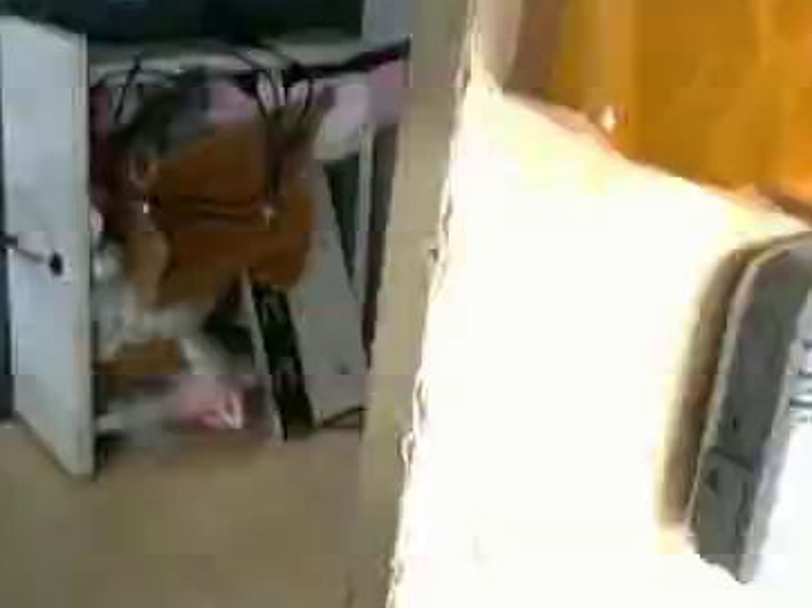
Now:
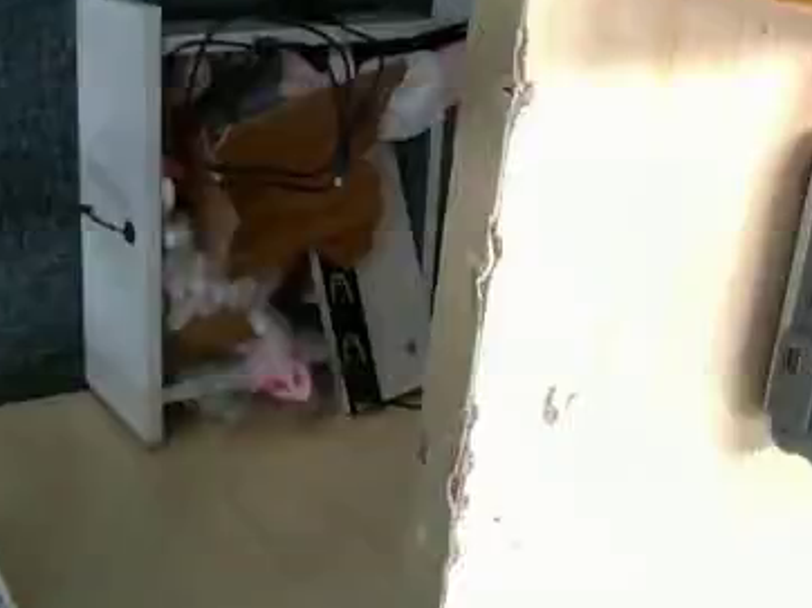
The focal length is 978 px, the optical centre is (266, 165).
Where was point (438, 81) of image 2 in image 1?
[368, 103]
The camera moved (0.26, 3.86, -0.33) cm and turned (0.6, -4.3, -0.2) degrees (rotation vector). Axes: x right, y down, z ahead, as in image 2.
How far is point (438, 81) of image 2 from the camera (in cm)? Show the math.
Match in image 1: (368, 103)
Lens distortion: small
Without the rotation = (368, 103) rotated by (-0.6, 4.3, 0.2) degrees = (443, 113)
Shift in y = 113 - 81 = 32 px
Pixels from centre = 113 - 165 = -52 px
Depth = (focal length * move down - pixels from centre * move ahead) / shift = (978 * 3.86 - (-52) * (-0.33)) / 32 = (3775.08 - 17.16) / 32 = 3757.92 / 32 = 117.4 cm
